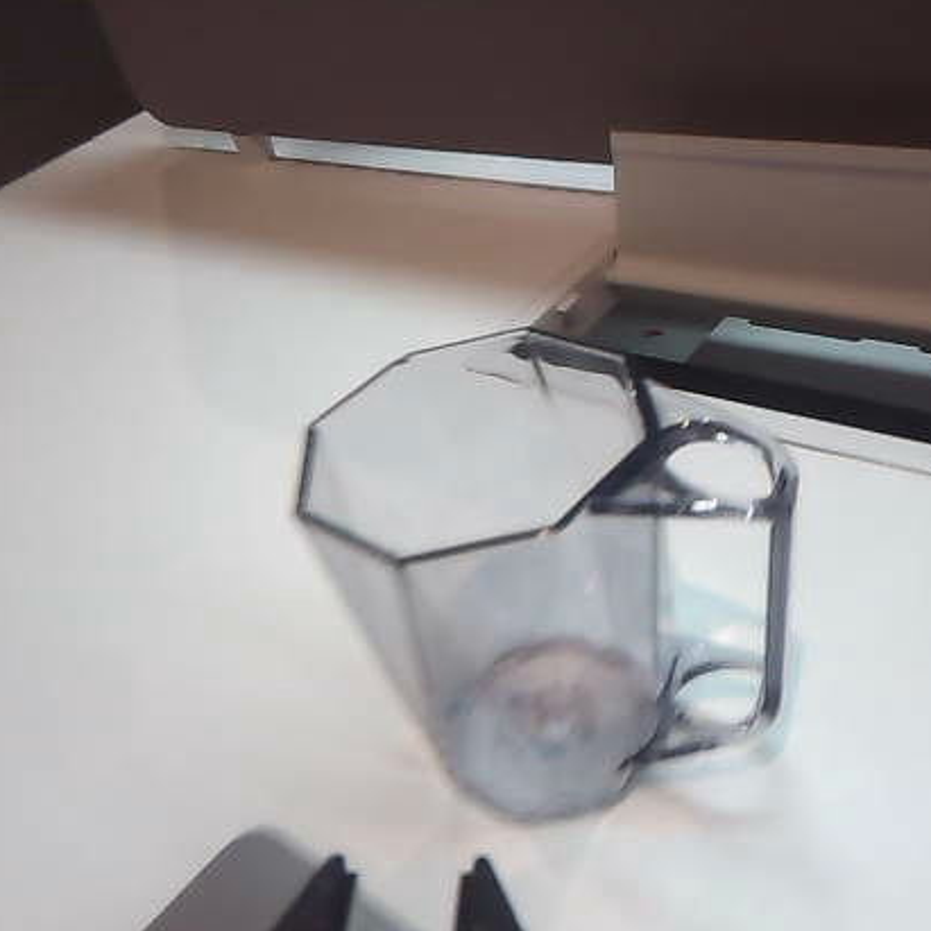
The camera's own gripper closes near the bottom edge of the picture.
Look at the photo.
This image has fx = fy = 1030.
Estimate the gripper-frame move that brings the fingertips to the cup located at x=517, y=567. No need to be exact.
right: 1 cm; down: 3 cm; forward: 10 cm
